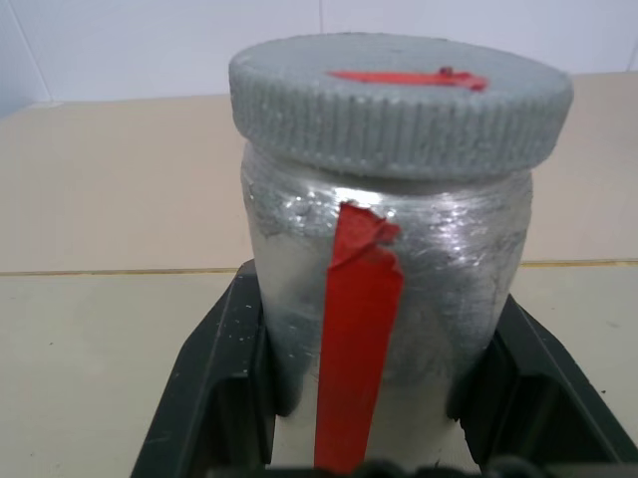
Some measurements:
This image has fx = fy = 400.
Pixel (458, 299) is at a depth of 5.6 cm.
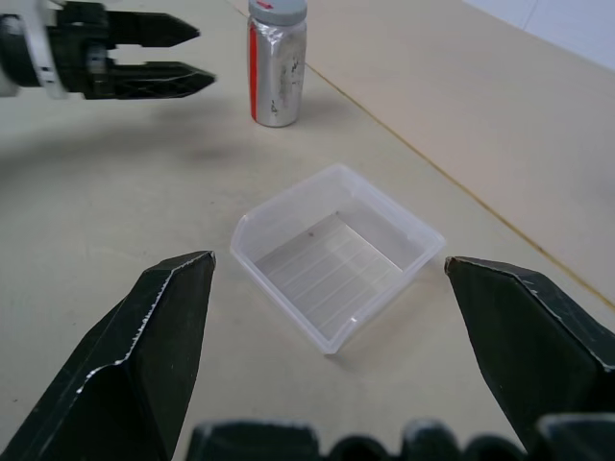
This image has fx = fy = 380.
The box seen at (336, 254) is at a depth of 27.8 cm.
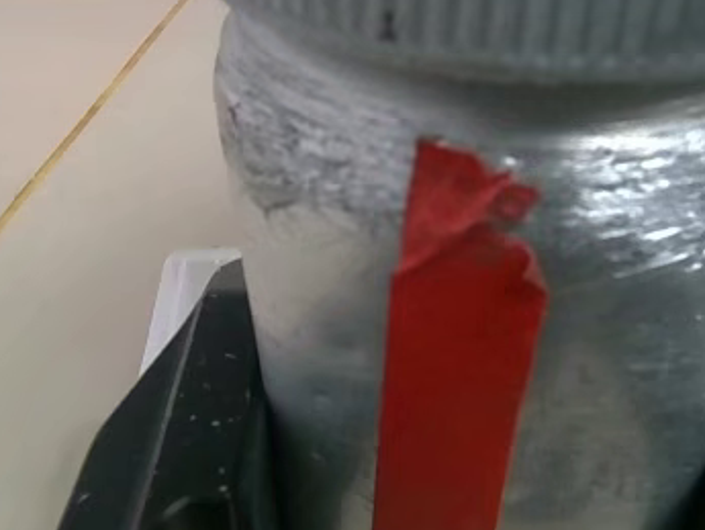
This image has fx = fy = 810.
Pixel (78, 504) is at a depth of 6.2 cm.
